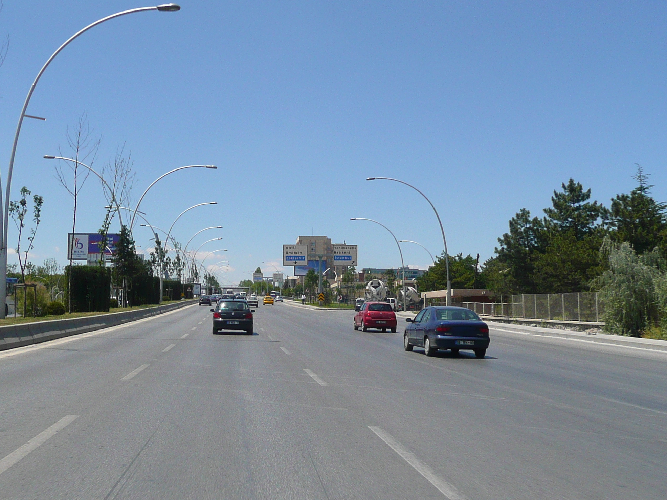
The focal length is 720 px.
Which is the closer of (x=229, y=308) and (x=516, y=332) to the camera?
(x=229, y=308)

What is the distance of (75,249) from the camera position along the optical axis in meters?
65.8

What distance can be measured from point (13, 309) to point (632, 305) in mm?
35199

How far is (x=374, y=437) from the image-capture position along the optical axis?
333 inches

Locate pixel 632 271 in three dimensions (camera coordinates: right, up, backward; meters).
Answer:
(14.44, -0.98, -36.10)

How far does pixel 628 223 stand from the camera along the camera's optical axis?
7431 centimetres

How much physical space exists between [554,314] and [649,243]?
2604cm

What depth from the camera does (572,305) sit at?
47975mm

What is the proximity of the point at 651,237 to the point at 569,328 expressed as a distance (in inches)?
1160

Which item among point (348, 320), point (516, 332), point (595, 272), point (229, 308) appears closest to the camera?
point (229, 308)

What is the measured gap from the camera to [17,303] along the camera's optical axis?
36.7 meters

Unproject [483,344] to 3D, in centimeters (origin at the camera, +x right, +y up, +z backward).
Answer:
(425, -267, -2102)

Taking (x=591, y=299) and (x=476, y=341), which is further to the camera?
(x=591, y=299)

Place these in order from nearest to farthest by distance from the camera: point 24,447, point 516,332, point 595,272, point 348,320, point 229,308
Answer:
1. point 24,447
2. point 229,308
3. point 516,332
4. point 348,320
5. point 595,272

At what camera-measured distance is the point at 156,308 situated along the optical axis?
5695 centimetres

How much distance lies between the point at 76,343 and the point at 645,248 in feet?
204

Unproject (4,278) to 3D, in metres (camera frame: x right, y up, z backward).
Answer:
(-11.53, -1.00, -24.38)

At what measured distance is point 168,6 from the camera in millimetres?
21096

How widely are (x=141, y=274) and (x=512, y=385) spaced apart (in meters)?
48.6

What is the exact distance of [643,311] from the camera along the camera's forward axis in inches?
1428

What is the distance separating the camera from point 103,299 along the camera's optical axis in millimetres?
47368

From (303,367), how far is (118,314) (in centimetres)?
2399

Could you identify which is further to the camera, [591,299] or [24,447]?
[591,299]
